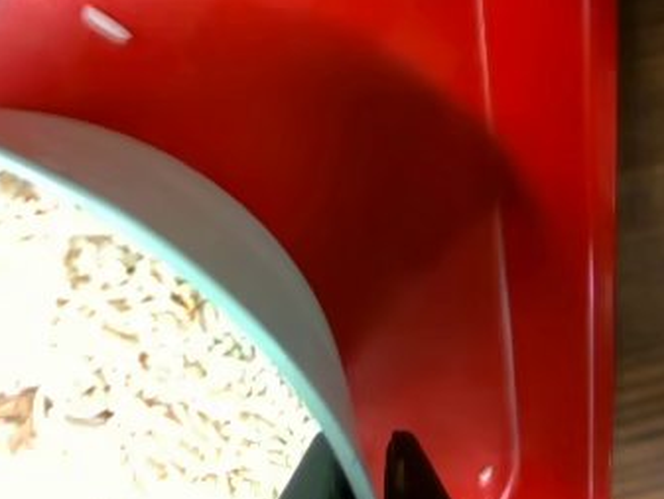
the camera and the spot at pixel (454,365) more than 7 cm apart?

Yep.

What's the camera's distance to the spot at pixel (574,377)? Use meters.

Around 0.117 m.

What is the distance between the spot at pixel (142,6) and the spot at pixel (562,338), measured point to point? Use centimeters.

approx 9.0 cm

